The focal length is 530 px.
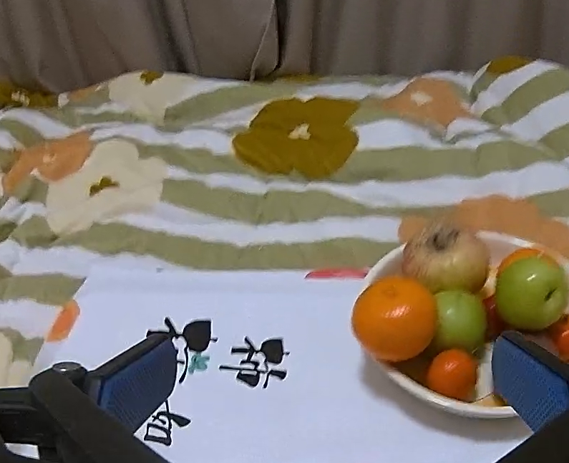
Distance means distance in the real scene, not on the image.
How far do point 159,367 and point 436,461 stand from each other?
0.258 m

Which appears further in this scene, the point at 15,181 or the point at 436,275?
the point at 15,181

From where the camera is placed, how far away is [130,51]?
1.398 meters

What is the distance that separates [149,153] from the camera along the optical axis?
1.065m

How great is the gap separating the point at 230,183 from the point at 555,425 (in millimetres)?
919

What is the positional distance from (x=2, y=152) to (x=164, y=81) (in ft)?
1.493

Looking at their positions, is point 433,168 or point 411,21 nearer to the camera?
point 433,168

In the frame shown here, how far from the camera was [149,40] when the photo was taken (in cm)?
136.6

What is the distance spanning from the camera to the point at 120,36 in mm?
1376

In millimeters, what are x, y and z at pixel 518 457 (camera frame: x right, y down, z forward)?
(34, 34, 68)

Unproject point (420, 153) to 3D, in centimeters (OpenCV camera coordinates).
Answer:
(24.3, -13.9, 93.0)

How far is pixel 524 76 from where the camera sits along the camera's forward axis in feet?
3.636

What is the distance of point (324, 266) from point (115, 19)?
995mm

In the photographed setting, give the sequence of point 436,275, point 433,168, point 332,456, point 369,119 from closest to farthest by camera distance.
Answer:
point 332,456
point 436,275
point 433,168
point 369,119

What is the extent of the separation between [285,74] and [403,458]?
46.43 inches

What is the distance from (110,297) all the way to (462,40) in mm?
1223

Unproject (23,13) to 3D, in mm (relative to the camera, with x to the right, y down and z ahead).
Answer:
(-791, -637, 1362)

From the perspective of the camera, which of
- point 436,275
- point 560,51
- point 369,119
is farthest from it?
point 560,51

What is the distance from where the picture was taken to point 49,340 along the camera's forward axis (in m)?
0.438

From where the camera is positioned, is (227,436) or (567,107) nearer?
(227,436)

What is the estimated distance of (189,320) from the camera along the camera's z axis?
1.493 ft

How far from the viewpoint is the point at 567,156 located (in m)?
0.991

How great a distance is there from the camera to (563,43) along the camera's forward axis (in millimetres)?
1301
